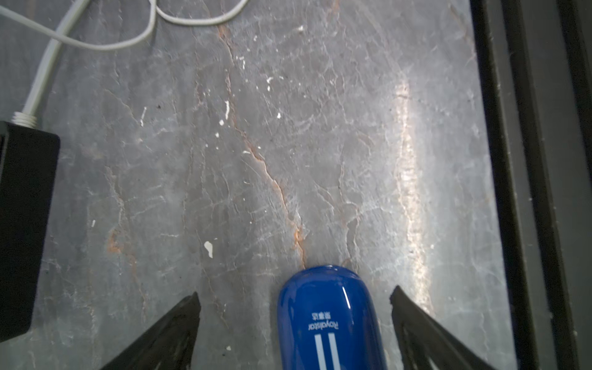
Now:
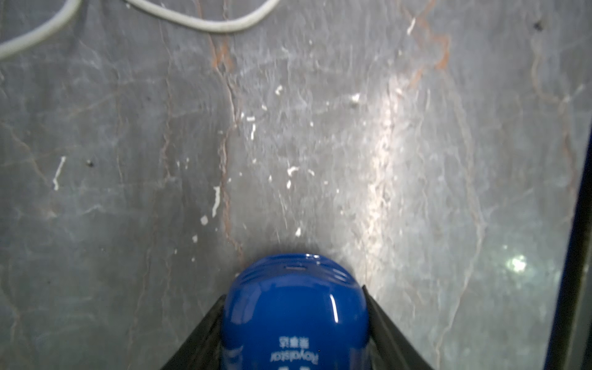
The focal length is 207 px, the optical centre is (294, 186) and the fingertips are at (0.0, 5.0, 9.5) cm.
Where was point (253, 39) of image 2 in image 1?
[238, 18]
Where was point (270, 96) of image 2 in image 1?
[251, 43]
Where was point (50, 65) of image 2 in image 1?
[139, 62]
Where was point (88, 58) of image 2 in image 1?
[156, 53]
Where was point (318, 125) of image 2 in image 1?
[280, 49]
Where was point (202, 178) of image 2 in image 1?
[218, 98]
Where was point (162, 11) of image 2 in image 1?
[190, 20]
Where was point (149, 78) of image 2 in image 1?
[186, 53]
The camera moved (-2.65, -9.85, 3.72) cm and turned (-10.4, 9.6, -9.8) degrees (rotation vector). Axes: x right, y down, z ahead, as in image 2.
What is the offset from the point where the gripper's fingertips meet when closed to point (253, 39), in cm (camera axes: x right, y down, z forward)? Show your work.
Same point in image 1: (238, 18)
Lens distortion: small, but non-square pixels can throw off triangulation
Depth by eye: about 9.3 cm
Right of the camera: about -1.9 cm
Down from the camera: about -6.2 cm
From the fingertips = (right, down, depth) - fingertips = (-1.9, -6.2, 9.3) - (0.0, 5.0, 9.5) = (-1.9, -11.2, -0.2) cm
Is that point where the fingertips would close? no
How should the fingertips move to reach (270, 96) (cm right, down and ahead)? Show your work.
Same point in image 1: (251, 43)
Lens distortion: small
Without the rotation = (251, 43) rotated by (10.4, -9.6, 9.8) degrees = (237, -40)
Parallax in y = -40 - 96 = -136 px
Pixels from centre = -40 - 186 = -226 px
Depth = (focal length * move down - pixels from centre * move ahead) / parallax = (207 * (-9.85) - (-226) * 3.72) / (-136) = (-2038.95 - (-840.72)) / (-136) = -1198.23 / (-136) = 8.8 cm
Right of the camera: about -1.0 cm
Down from the camera: about -3.6 cm
From the fingertips = (right, down, depth) - fingertips = (-1.0, -3.6, 8.8) - (0.0, 5.0, 9.5) = (-1.0, -8.6, -0.7) cm
Is that point where the fingertips would close? no
